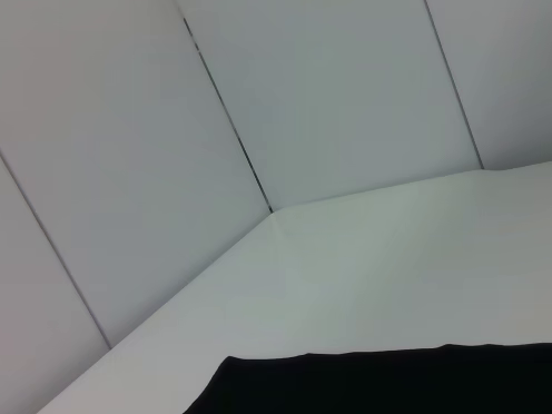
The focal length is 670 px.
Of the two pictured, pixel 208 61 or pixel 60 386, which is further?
pixel 208 61

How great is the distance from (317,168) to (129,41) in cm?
36.3

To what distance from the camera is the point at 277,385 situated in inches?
25.83

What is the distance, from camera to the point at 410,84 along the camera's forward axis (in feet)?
3.203

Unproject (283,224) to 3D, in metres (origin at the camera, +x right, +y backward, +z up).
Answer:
(0.012, -1.140, -0.029)

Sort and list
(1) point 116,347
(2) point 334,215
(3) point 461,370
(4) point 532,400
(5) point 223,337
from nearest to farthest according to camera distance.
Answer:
(4) point 532,400 < (3) point 461,370 < (5) point 223,337 < (1) point 116,347 < (2) point 334,215

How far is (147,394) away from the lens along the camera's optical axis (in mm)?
767

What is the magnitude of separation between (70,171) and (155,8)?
0.311 metres

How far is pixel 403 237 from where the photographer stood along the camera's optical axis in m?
0.869

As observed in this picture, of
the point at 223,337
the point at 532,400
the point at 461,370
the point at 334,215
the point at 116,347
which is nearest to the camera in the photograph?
the point at 532,400

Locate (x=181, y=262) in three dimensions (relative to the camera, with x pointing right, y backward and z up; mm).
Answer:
(-150, -1078, -88)

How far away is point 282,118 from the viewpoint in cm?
112.4

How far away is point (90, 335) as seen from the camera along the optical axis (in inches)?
37.50

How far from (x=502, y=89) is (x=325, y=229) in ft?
1.061

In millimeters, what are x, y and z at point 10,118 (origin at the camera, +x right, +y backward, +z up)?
(-346, -894, 116)

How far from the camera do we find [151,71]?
41.86 inches

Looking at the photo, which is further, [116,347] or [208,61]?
[208,61]

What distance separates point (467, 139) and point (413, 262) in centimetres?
27.4

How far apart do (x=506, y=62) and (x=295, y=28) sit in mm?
319

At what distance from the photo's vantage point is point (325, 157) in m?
1.119

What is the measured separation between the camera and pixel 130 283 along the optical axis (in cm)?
100.7

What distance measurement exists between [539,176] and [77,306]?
645 millimetres

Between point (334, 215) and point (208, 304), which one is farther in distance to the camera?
point (334, 215)
